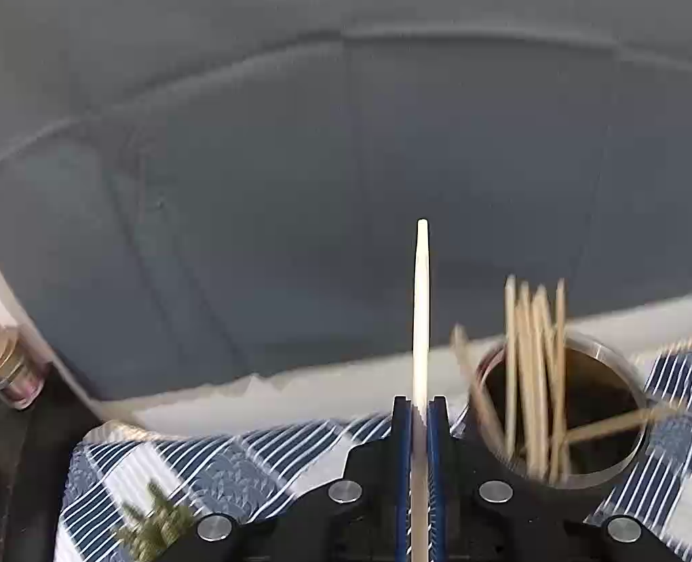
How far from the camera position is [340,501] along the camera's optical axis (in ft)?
0.245

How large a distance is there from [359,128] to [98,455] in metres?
0.423

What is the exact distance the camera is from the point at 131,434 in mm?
405

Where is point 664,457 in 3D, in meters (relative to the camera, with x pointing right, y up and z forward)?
(0.295, -0.166, 0.282)

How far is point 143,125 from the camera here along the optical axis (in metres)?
0.261

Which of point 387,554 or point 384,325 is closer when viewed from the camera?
point 387,554

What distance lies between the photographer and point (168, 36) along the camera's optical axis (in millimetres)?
225

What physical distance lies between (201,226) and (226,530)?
28.2 centimetres

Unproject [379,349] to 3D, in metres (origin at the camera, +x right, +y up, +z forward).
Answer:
(0.034, -0.070, 0.422)

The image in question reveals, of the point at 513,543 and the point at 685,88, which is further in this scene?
the point at 685,88

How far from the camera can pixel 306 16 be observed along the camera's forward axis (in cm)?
22.7

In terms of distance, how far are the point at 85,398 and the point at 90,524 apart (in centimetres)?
17.4

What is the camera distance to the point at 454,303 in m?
0.389

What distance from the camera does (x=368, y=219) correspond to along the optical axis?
325 mm

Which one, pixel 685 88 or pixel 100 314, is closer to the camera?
pixel 685 88

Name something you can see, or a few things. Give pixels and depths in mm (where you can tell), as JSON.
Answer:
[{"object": "dark holder cup", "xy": [619, 368], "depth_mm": 204}, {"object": "pale wooden chopstick", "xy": [420, 314]}]

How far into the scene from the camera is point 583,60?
0.243 m

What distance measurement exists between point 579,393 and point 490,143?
191 millimetres
